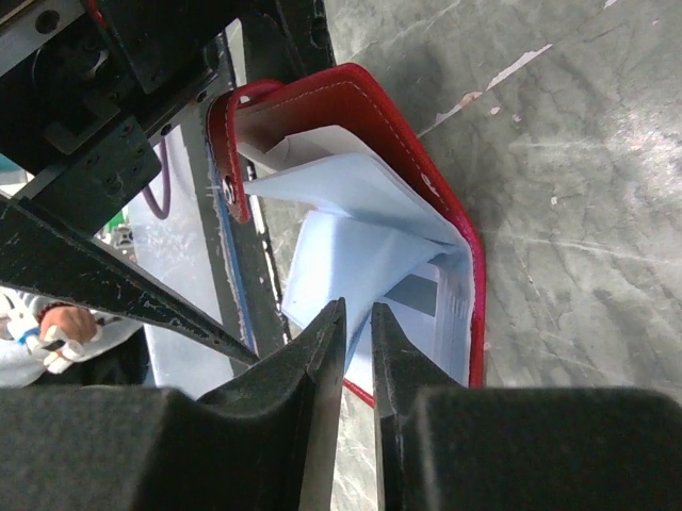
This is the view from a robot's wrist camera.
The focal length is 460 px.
If I'm looking through this camera, how far away is the point at column 84, row 213? Give it in centimetres. -> 16.3
In the actual world, the point at column 667, row 207 is how far from the point at column 84, row 213? Give it in centimetres. -> 17.6
Of the point at column 652, row 205 and the point at column 271, row 105, which one is farther from the camera? -> point at column 271, row 105
How far apart are the point at column 652, row 205 and the point at column 119, row 261 in real space, point to point? Give it in centimetres. -> 14.4
Quick check: how far is the point at column 271, row 105 from the point at column 540, row 109? Give it in centimetres. -> 8.2
